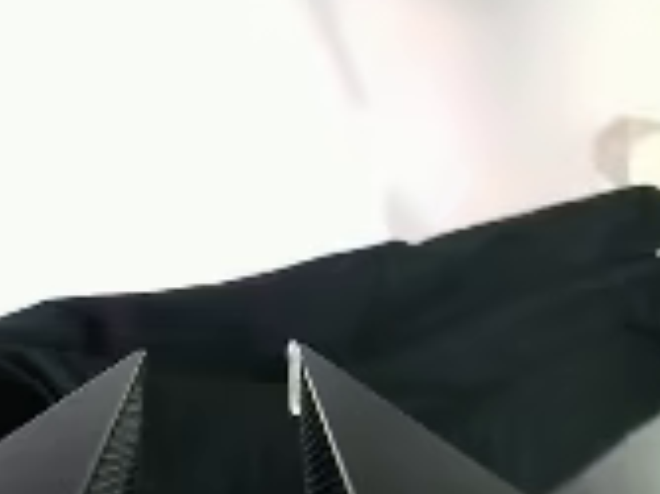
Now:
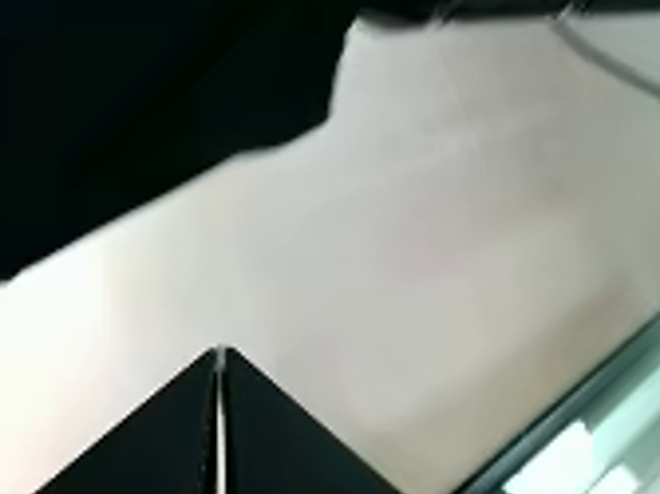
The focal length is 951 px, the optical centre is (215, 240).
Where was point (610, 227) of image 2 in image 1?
out of view
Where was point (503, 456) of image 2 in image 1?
out of view
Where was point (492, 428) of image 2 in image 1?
out of view
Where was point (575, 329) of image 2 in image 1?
out of view
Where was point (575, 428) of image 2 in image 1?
out of view
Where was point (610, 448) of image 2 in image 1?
out of view
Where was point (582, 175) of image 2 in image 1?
out of view
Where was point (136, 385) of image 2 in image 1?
out of view
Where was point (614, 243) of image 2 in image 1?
out of view
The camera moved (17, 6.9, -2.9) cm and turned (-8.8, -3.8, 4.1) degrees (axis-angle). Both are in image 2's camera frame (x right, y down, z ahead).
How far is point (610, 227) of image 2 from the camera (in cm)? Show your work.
In image 1: out of view, so can't triangulate
Estimated depth ≈ 89.0 cm
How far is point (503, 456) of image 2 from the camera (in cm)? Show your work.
In image 1: out of view, so can't triangulate
Estimated depth ≈ 74.9 cm
